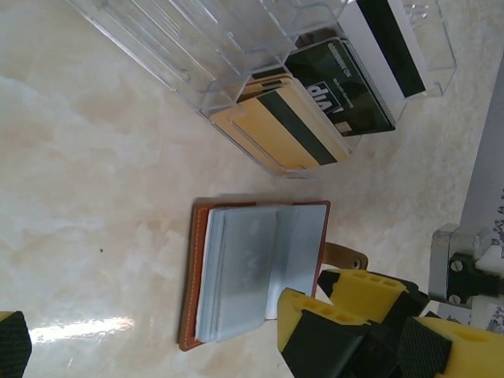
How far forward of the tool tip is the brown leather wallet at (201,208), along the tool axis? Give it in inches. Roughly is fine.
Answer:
6
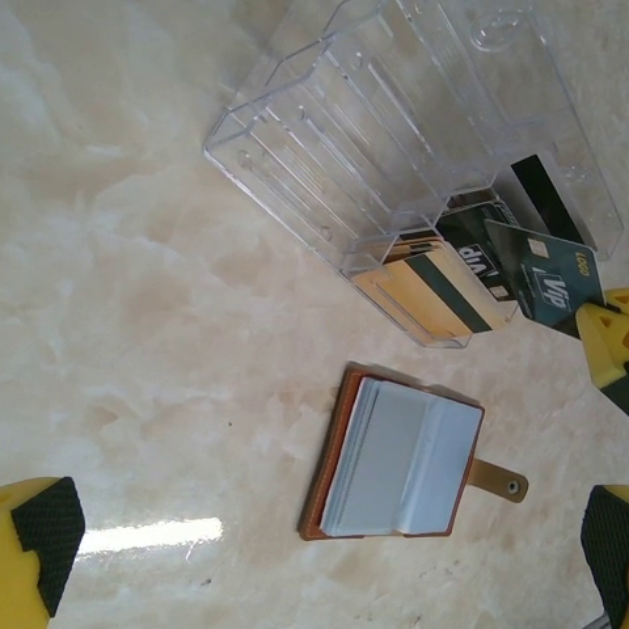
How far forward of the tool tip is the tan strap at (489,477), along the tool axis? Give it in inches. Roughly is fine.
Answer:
9
